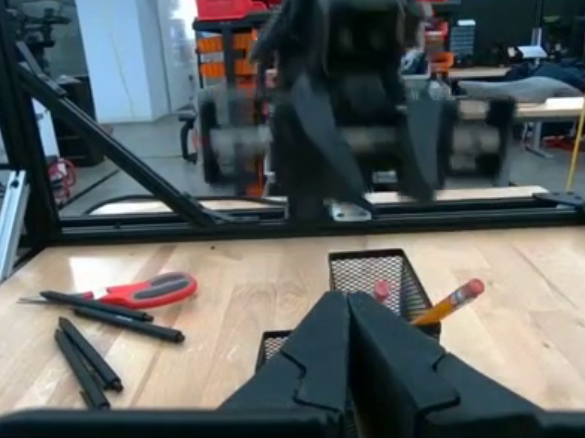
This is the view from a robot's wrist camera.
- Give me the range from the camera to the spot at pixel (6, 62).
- 57.6 centimetres
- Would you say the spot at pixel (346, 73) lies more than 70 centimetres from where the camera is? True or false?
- False
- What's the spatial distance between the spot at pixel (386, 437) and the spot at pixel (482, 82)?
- 272.8 centimetres
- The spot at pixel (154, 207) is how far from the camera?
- 74.8 centimetres
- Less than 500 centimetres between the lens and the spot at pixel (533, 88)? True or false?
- True
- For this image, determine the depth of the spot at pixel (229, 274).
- 55.2 centimetres
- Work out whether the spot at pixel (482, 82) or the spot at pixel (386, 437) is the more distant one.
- The spot at pixel (482, 82)
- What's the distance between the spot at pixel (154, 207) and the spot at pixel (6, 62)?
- 27.2 centimetres
